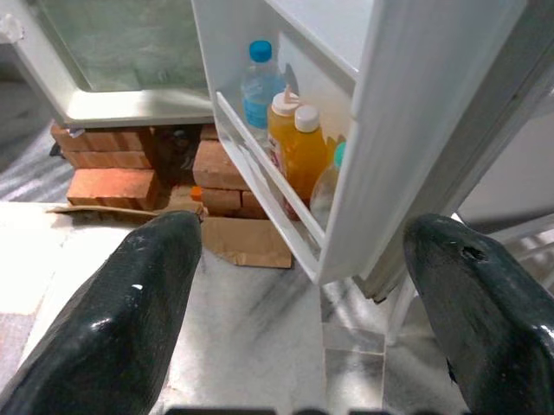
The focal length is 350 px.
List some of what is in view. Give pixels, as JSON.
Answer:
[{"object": "blue-capped water bottle", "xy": [258, 86]}, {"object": "clear teal-capped bottle", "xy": [328, 185]}]

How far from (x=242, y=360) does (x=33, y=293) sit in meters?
0.517

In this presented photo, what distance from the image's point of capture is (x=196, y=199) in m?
0.929

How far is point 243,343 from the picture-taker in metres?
0.759

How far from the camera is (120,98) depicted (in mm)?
803

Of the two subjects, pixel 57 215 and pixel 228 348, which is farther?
pixel 57 215

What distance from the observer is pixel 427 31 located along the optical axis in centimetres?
18.4

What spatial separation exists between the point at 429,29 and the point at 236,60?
1.205 ft

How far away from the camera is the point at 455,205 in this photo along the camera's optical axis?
13.32 inches

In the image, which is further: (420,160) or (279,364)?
(279,364)

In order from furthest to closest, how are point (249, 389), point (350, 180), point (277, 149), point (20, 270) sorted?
point (20, 270), point (249, 389), point (277, 149), point (350, 180)

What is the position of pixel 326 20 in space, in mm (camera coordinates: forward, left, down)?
(280, -38, -149)

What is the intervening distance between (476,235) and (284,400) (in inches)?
28.92

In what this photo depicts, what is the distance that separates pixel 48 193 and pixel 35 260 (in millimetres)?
210

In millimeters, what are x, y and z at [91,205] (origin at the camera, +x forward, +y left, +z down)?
(893, 481, 0)

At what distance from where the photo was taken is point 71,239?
2.900 ft

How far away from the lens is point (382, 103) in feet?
0.720

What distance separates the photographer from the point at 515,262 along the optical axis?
0.068 meters
